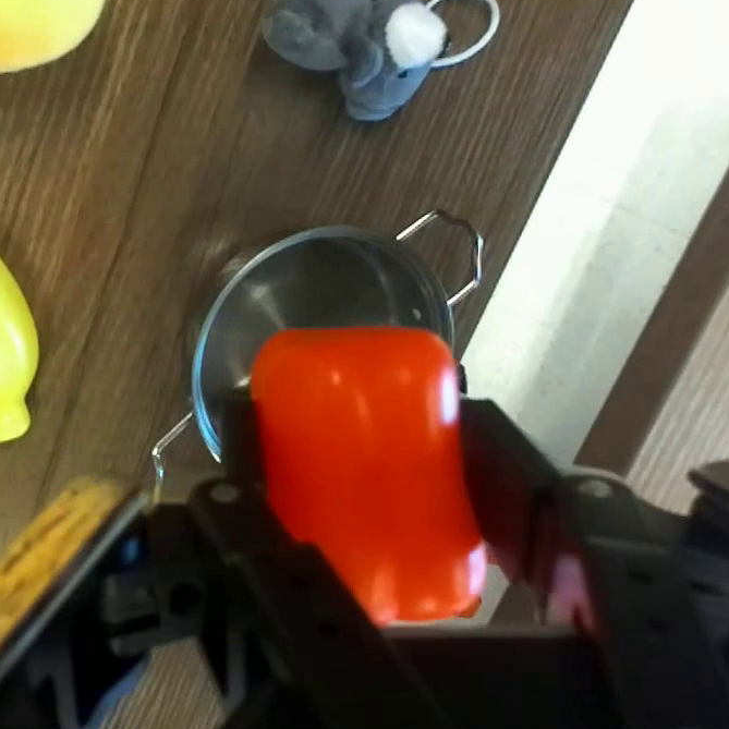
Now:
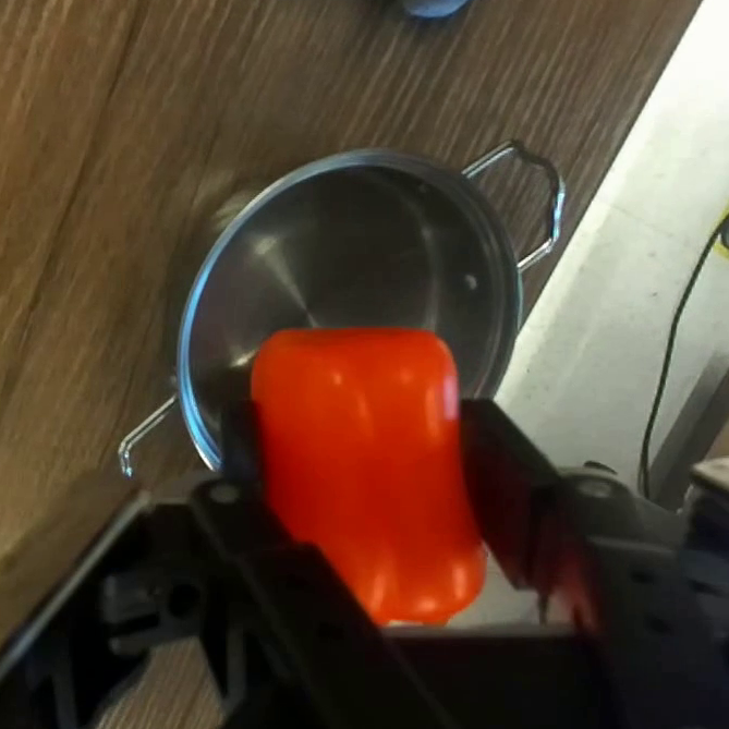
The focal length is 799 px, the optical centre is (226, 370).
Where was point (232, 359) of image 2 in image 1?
[236, 380]
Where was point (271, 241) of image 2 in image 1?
[263, 289]
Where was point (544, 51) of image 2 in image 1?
[466, 134]
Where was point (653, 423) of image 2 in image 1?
hidden
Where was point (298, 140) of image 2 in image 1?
[277, 215]
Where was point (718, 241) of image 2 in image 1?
hidden
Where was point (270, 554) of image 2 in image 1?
on the gripper
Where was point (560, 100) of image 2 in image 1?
[483, 170]
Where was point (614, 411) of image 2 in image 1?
hidden
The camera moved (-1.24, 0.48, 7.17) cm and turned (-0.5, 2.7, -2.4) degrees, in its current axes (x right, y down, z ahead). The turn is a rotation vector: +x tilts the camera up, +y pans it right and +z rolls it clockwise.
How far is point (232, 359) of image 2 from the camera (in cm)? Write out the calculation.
Same point in image 1: (236, 380)
Lens distortion: small
Without the rotation = (236, 380) rotated by (0.5, -2.7, 2.4) degrees = (198, 373)
Shift in x = 198 - 232 = -34 px
Pixels from centre = 198 - 226 = -28 px
Depth = (focal length * move right - pixels from centre * move ahead) / shift = (799 * (-1.24) - (-28) * 7.17) / (-34) = (-990.76 - (-200.76)) / (-34) = -790 / (-34) = 23.2 cm
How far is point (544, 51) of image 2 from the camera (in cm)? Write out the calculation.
Same point in image 1: (466, 134)
Lens distortion: small
Without the rotation = (466, 134) rotated by (0.5, -2.7, 2.4) degrees = (436, 139)
Shift in x = 436 - 544 = -108 px
Pixels from centre = 436 - 226 = 210 px
Depth = (focal length * move right - pixels from centre * move ahead) / shift = (799 * (-1.24) - 210 * 7.17) / (-108) = (-990.76 - 1505.7) / (-108) = -2496.46 / (-108) = 23.1 cm
